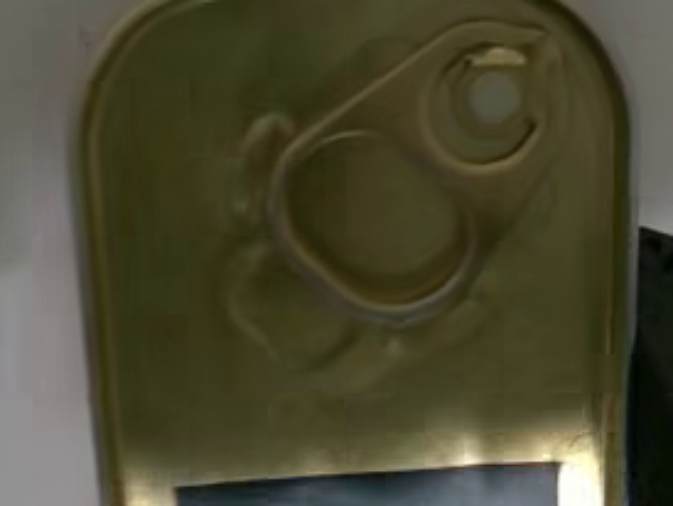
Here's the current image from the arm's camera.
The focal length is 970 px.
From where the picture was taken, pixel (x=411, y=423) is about 11 cm away.
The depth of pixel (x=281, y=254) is 10 cm.
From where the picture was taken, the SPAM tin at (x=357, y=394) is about 10 cm away.
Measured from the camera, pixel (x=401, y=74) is 10 cm away.
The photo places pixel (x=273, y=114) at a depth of 10 cm.
